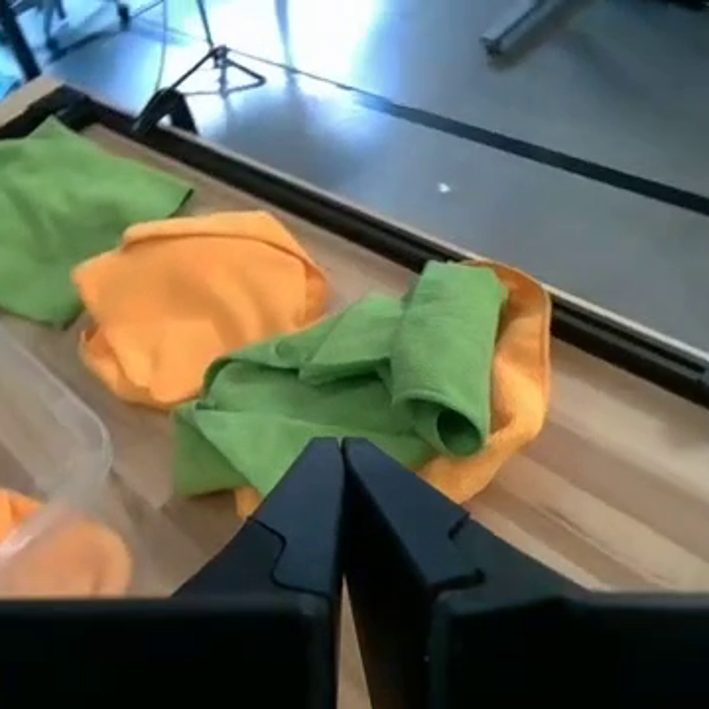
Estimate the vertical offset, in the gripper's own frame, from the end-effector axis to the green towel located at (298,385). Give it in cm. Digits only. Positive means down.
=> 11
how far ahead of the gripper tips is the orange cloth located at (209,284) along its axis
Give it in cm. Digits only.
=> 39
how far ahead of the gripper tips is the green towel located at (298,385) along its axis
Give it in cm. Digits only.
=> 29
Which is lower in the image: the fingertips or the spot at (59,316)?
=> the fingertips
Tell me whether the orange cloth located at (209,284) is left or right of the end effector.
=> left
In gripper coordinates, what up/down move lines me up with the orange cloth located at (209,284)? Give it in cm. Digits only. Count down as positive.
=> 7
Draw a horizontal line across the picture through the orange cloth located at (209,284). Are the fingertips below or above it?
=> below
